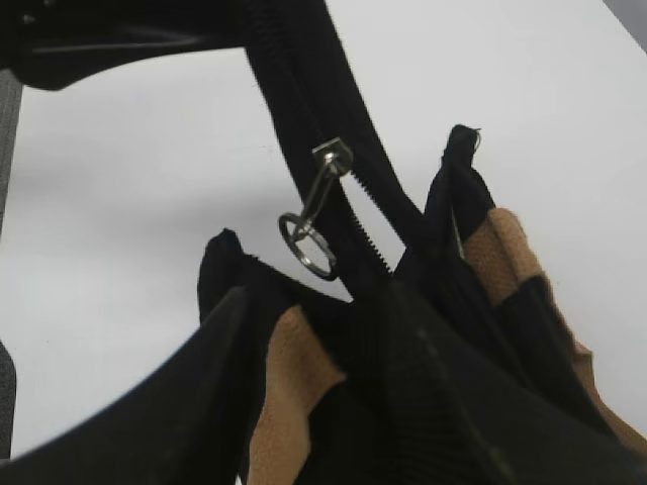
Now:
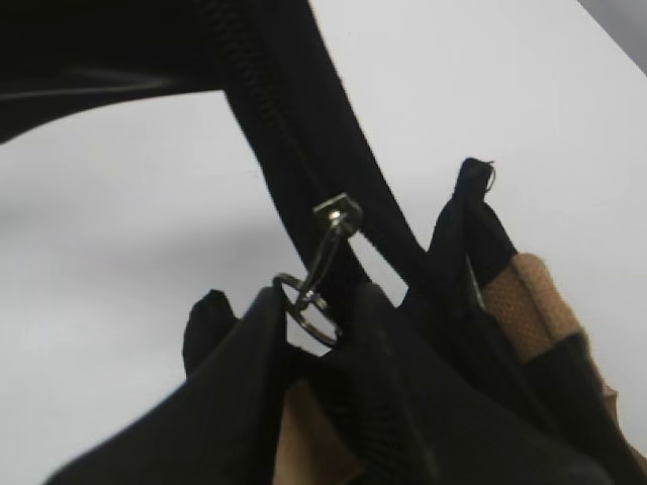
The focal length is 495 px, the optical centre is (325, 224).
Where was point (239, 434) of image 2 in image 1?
on the gripper
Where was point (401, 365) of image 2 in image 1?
on the gripper
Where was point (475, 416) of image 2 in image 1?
on the gripper
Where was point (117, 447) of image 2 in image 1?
on the gripper
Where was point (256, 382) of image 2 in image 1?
on the gripper
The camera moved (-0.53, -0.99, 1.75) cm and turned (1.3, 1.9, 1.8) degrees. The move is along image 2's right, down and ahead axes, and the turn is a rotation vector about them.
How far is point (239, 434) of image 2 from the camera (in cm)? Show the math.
Match in image 1: it moves with the camera, so can't triangulate
Estimated depth ≈ 6.4 cm
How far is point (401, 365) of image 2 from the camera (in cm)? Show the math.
Match in image 1: it moves with the camera, so can't triangulate
Estimated depth ≈ 8.4 cm
